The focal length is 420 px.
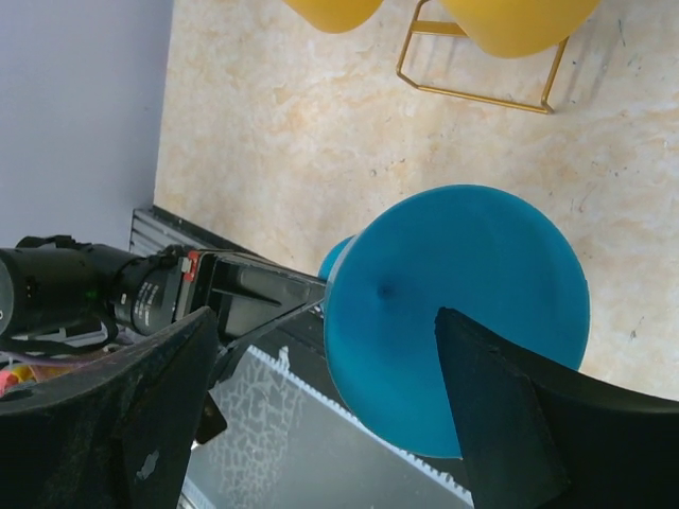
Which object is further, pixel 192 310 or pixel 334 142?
pixel 334 142

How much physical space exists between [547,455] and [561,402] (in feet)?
0.038

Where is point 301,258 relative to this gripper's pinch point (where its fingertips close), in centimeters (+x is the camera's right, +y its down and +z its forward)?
(-5.0, -2.0, 45.2)

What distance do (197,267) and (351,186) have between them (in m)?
0.299

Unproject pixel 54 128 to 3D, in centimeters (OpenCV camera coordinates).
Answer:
(-50.8, -23.0, 73.3)

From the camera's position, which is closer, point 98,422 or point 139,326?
point 98,422

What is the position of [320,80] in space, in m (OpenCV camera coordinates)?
(-0.025, -0.239, 0.556)

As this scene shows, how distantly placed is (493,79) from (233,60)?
16.80 inches

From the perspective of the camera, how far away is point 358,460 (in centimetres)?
55.6

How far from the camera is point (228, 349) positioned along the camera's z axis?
288 mm

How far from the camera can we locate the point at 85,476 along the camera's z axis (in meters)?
0.069

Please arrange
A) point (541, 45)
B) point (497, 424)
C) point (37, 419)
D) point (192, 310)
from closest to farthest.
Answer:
point (37, 419) < point (497, 424) < point (541, 45) < point (192, 310)

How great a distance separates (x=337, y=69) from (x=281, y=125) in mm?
119

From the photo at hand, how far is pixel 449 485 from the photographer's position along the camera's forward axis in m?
0.476

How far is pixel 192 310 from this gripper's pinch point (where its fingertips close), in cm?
16.3

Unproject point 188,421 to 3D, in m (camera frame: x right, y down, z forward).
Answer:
(-0.043, 0.046, 0.117)

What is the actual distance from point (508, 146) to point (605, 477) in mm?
404

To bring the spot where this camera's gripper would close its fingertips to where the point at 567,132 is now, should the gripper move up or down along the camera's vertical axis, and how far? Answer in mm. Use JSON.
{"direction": "up", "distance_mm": 137}

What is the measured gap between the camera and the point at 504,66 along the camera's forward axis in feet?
1.352

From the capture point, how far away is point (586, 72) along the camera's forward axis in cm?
37.0

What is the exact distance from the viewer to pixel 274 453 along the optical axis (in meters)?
0.658

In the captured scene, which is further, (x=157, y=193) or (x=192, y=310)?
(x=157, y=193)

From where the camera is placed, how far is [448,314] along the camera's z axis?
136mm

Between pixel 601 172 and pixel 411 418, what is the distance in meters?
0.333

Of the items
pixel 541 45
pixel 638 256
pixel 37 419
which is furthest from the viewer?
pixel 638 256

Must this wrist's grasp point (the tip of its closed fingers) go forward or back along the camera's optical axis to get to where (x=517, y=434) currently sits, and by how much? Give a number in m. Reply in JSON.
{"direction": "back", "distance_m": 0.064}

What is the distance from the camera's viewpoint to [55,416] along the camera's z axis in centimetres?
6.1
